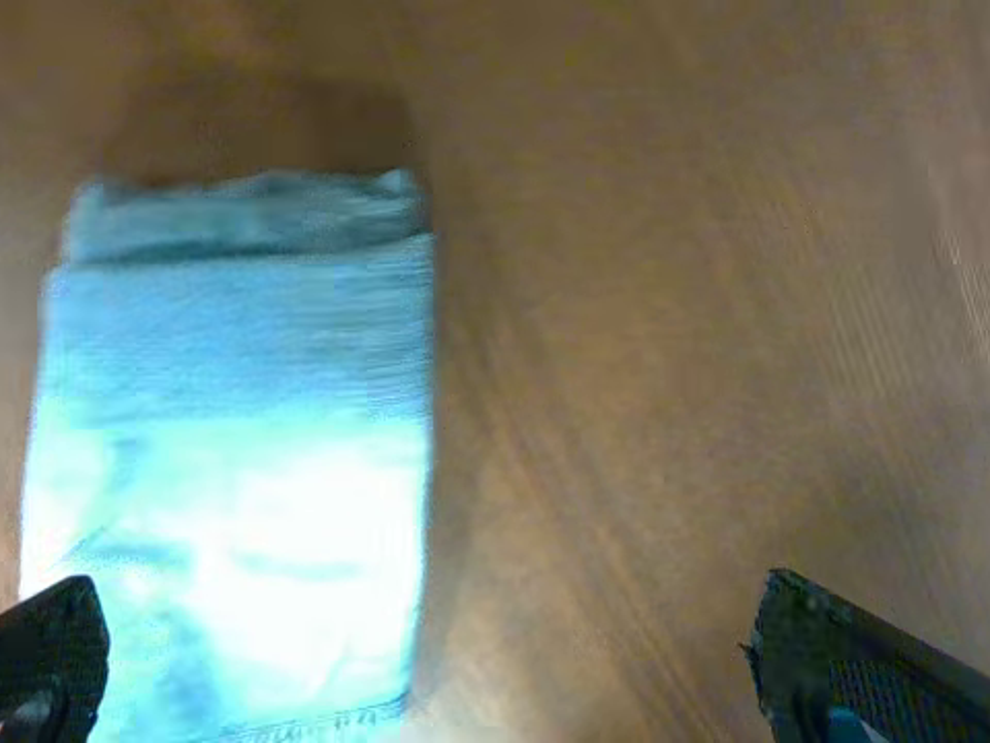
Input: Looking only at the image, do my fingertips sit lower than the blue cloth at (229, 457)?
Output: Yes.
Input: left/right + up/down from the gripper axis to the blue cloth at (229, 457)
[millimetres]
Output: You'd move 79 mm to the left and 71 mm down.
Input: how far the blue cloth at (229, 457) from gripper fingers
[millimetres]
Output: The blue cloth at (229, 457) is 181 mm away.
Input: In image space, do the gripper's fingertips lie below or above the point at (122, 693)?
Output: In the photo, the gripper's fingertips are above the point at (122, 693).
